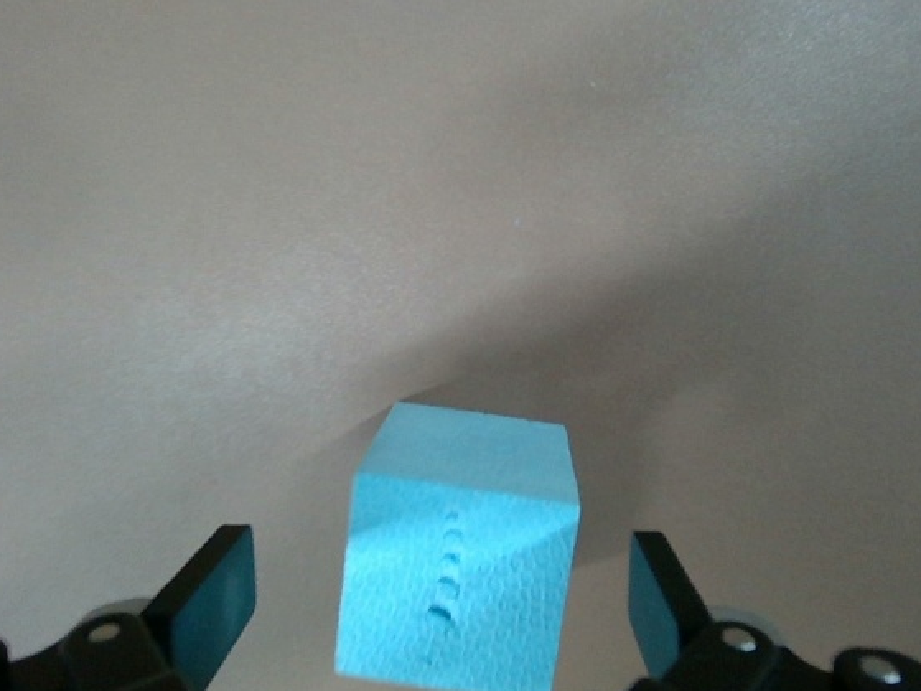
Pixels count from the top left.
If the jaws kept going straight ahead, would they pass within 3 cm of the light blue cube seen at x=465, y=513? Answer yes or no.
Yes
